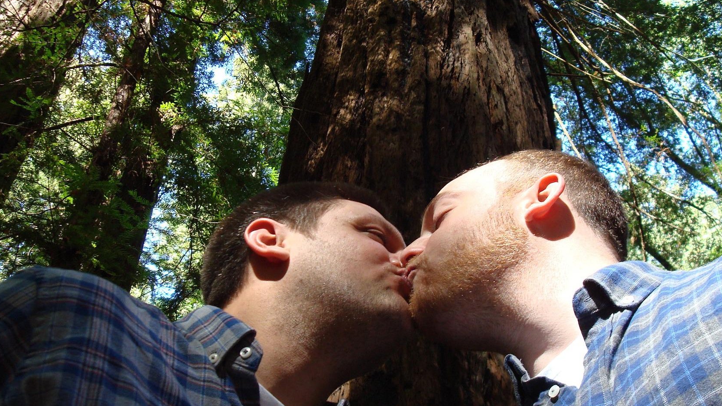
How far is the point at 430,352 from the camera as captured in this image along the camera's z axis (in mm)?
2161

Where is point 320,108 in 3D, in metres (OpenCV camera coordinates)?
(-0.21, -0.50, 2.85)

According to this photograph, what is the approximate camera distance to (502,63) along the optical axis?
2.90 m

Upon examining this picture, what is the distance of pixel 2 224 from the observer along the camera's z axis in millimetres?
2331

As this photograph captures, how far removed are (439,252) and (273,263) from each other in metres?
0.62

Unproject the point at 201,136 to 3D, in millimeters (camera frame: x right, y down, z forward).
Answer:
(-1014, -425, 3470)

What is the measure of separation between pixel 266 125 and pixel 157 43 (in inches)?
36.9

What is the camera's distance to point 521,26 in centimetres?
324

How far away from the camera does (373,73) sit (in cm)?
274

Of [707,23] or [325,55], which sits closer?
[325,55]

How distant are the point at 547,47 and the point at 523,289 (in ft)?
17.2

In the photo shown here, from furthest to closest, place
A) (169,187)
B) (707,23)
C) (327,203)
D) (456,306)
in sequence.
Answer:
(707,23) → (169,187) → (327,203) → (456,306)

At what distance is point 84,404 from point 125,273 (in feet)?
5.35

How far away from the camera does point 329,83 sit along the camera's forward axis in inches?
115

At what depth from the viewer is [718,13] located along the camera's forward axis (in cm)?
566

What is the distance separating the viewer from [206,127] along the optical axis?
10.5ft

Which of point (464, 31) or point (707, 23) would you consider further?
point (707, 23)

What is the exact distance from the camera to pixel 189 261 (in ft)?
11.9

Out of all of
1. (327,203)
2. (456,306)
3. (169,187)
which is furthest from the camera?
(169,187)

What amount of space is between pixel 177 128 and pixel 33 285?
241cm

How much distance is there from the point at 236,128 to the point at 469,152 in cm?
147

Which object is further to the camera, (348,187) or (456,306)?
(348,187)

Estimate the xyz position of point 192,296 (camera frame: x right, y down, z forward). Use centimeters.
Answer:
(-116, 64, 374)
